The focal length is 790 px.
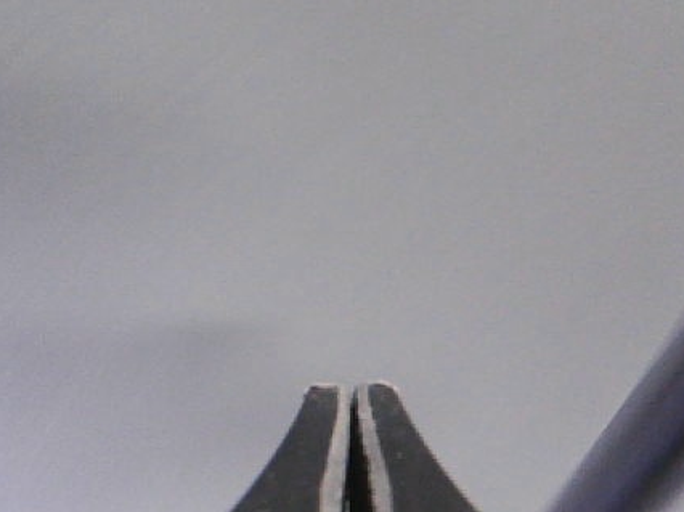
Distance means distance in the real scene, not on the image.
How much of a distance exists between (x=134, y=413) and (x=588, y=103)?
11.4cm

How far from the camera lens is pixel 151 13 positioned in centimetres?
12.5

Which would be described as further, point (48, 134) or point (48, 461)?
point (48, 461)

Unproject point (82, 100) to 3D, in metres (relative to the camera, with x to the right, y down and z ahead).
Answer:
(-0.042, -0.025, 0.129)

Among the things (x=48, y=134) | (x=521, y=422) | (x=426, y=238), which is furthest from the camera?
(x=521, y=422)

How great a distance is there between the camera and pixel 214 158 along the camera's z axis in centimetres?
14.0

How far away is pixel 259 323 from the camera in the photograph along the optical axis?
0.164 m

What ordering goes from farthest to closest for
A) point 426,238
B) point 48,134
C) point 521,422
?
point 521,422, point 426,238, point 48,134

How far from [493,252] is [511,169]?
0.020m

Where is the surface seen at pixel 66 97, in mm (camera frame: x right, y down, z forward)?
(-45, -26, 128)

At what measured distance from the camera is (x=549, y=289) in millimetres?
181

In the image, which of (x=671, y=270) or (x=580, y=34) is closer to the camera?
(x=580, y=34)

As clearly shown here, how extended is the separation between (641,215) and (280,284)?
82mm

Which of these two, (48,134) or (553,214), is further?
(553,214)

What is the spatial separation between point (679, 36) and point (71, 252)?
12.2cm

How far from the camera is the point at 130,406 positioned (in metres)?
0.168

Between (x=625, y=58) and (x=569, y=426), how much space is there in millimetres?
104

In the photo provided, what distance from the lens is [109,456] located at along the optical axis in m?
0.174

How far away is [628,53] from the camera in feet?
0.496

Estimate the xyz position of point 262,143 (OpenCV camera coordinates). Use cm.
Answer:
(-1.4, -2.0, 14.1)

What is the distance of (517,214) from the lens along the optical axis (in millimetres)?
167

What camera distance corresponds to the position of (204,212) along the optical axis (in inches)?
5.73

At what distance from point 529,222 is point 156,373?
0.279 ft
